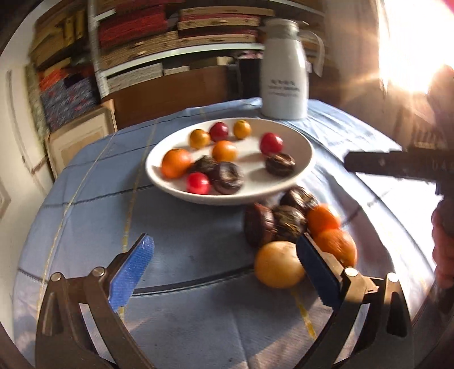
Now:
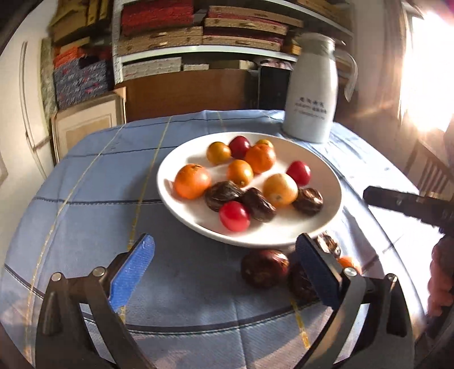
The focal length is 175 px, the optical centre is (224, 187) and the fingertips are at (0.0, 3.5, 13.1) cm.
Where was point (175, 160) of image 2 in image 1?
[161, 150]
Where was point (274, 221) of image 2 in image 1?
[251, 183]
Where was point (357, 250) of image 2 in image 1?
[339, 204]
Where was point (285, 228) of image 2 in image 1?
[260, 188]
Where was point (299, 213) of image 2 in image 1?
[273, 175]
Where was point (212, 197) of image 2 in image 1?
[193, 170]
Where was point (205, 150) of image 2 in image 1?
[186, 138]
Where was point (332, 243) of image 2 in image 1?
[307, 197]
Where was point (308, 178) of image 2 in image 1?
[280, 146]
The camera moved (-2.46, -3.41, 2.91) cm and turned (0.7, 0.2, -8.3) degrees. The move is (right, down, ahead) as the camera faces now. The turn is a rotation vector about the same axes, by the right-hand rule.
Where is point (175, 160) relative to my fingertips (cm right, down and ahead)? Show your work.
Match in image 1: (161, 150)
Lens distortion: too large to triangulate
Depth ≈ 25.4 cm
Right of the camera ≈ -7.4 cm
Down from the camera ≈ -3.9 cm
From the fingertips = (right, down, depth) - fingertips = (-7.4, -3.9, 25.4) - (0.0, 3.5, 13.1) = (-7.4, -7.4, 12.3) cm
Between the fingers? no
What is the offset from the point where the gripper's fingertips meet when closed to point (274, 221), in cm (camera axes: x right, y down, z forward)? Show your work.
Match in image 1: (251, 183)
Lens distortion: small
With the camera's turn undone = (251, 183) rotated by (-0.7, -0.2, 8.3) degrees = (251, 189)
Parallax in y = 189 - 221 = -32 px
Pixels from centre = 189 - 187 = 2 px
Depth = (focal length * move down - pixels from centre * move ahead) / parallax = (175 * (-3.41) - 2 * 2.91) / (-32) = (-596.75 - 5.82) / (-32) = -602.57 / (-32) = 18.8 cm
Right of the camera ≈ 5.6 cm
Down from the camera ≈ 3.8 cm
From the fingertips = (right, down, depth) - fingertips = (5.6, 3.8, 18.8) - (0.0, 3.5, 13.1) = (5.6, 0.3, 5.7) cm
Between the fingers? no
